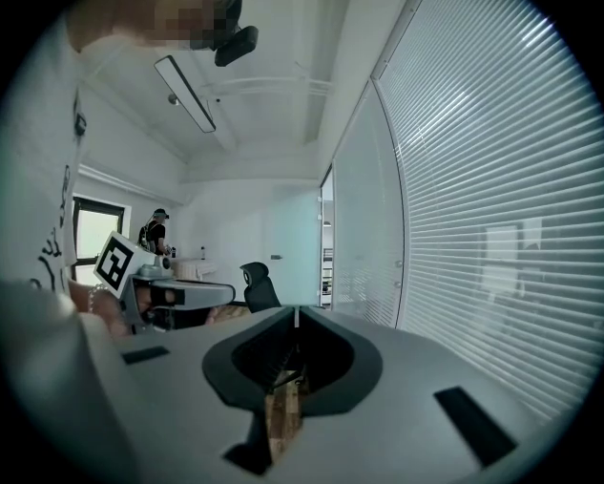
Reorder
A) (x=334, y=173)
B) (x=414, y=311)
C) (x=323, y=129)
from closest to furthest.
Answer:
1. (x=414, y=311)
2. (x=334, y=173)
3. (x=323, y=129)

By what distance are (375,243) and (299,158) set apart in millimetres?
2653

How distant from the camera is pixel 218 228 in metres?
2.660

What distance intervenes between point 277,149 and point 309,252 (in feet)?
7.572

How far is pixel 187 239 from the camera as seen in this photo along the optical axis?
2.626 m

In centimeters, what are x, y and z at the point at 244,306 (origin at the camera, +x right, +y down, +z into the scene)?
(-118.3, 135.4, 271.6)

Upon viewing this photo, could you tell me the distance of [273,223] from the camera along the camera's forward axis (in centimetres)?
269.9

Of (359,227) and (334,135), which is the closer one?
(359,227)

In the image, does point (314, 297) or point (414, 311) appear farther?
point (314, 297)

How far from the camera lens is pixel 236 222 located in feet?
8.771

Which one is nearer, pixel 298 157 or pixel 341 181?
pixel 341 181

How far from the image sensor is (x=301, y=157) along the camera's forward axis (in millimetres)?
2757

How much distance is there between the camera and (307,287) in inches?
107.24

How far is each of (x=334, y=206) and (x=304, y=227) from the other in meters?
1.045

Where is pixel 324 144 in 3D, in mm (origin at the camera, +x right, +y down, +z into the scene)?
(380, -1597, 2056)

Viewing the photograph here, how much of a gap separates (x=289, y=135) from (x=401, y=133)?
2.838 metres

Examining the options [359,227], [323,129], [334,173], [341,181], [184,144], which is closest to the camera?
[359,227]

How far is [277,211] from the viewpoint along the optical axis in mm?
2703

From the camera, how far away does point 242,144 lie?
106.31 inches

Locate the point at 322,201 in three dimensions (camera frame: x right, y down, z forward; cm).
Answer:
(39.7, -79.2, 274.4)

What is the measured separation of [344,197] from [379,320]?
1.132 metres

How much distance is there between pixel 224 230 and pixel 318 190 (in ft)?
6.718

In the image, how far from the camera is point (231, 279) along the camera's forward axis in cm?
266.6
